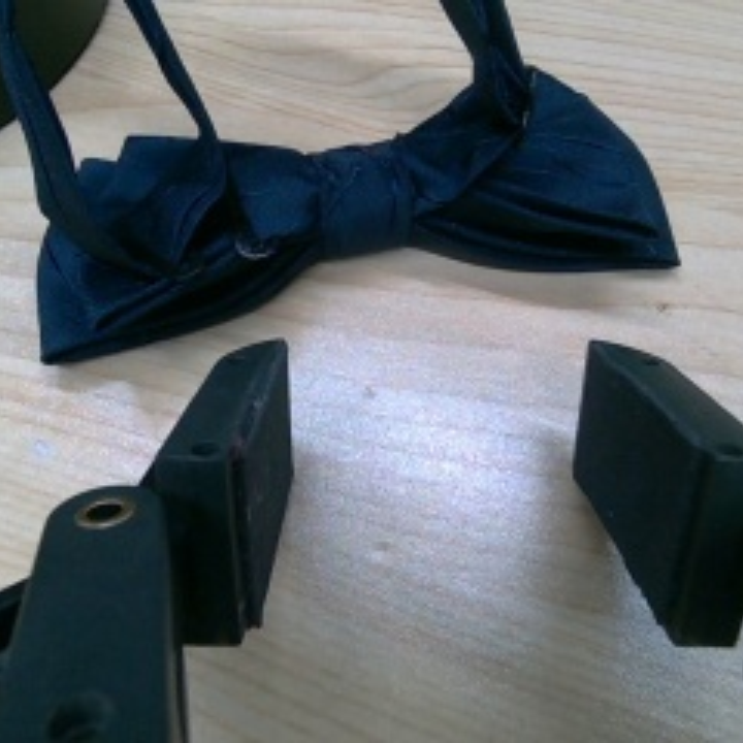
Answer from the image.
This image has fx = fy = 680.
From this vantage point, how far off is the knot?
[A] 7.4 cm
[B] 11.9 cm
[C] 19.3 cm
[B] 11.9 cm
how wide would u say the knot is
1.6 cm
